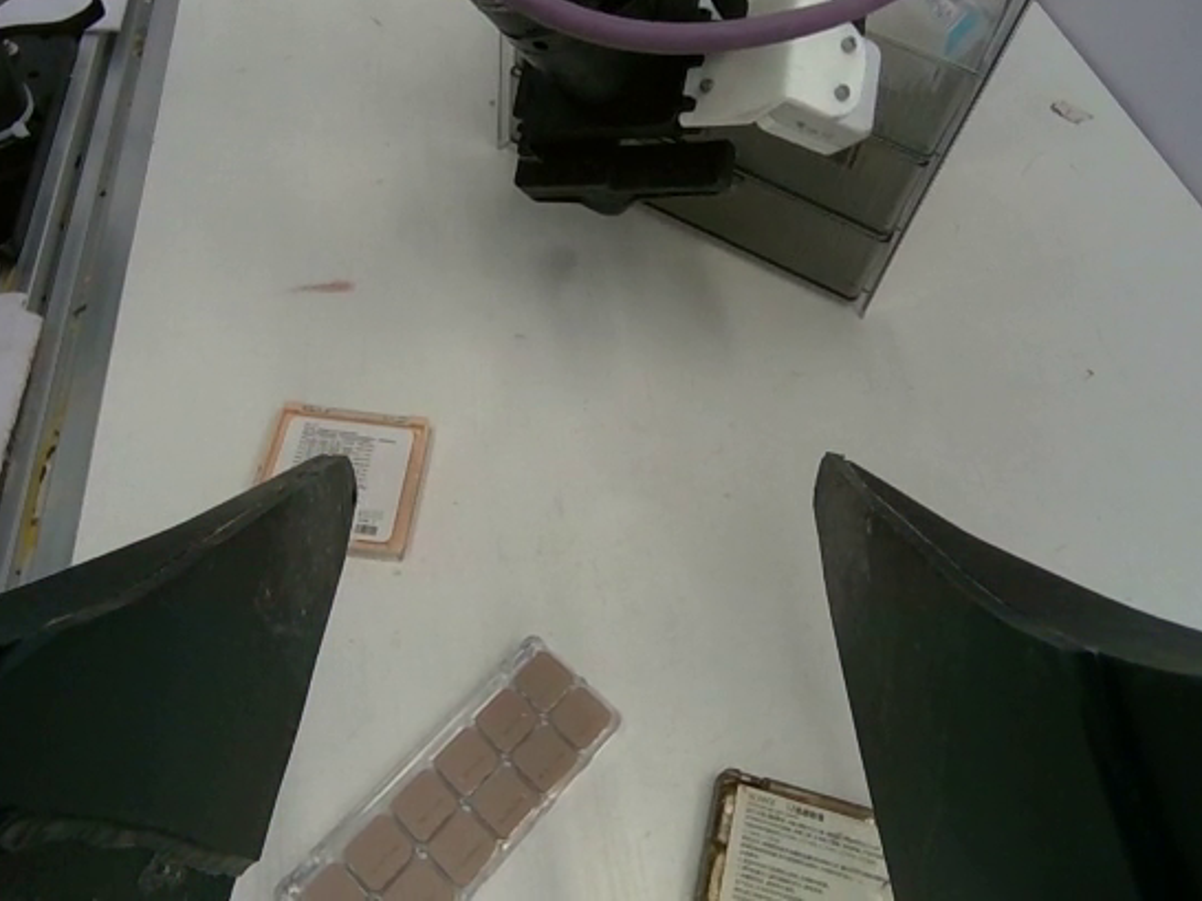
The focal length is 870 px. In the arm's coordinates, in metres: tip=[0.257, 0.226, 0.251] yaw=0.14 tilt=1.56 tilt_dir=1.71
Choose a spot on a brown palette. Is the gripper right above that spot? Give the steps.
Brown palette: pixel (445, 822)
Going straight down, the gripper lands at: (509, 794)
Error right in the picture ~ -0.023 m
Error up in the picture ~ -0.010 m
Picture right, in the arm's axes = (cos(yaw), sin(yaw)) = (cos(0.14), sin(0.14)) = (0.990, 0.140)
Picture up, in the arm's axes = (-sin(yaw), cos(yaw)) = (-0.140, 0.990)
Move = error right * picture right + error up * picture up = -0.023 * (0.990, 0.140) + (-0.010) * (-0.140, 0.990) = (-0.021, -0.013) m
New position = tip + move = (0.257, 0.226) + (-0.021, -0.013) = (0.236, 0.213) m
Length of the move = sqrt((-0.021)**2 + (-0.013)**2) = 0.025 m
Lined up (within 0.02 m)? 0.025 >= 0.02, so no
